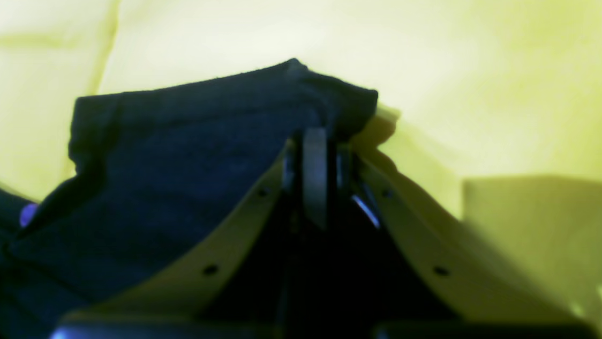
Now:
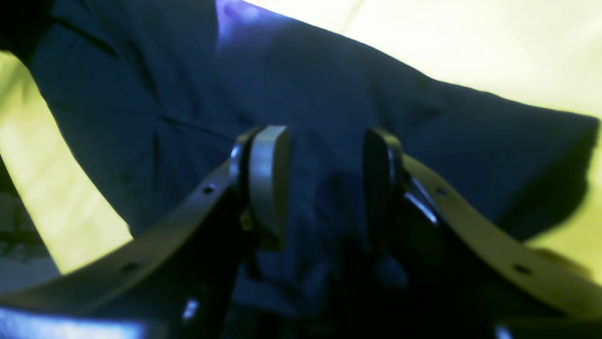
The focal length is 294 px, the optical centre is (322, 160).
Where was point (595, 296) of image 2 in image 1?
on the gripper
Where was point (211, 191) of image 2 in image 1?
on the gripper
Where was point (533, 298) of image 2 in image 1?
on the gripper
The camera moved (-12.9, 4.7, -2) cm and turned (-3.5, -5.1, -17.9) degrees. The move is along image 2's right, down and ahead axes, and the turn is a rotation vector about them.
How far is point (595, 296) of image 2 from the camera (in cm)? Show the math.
Same point in image 1: it moves with the camera, so can't triangulate
Estimated depth ≈ 4.7 cm
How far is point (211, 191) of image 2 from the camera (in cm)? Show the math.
Same point in image 1: it moves with the camera, so can't triangulate
Estimated depth ≈ 8.4 cm
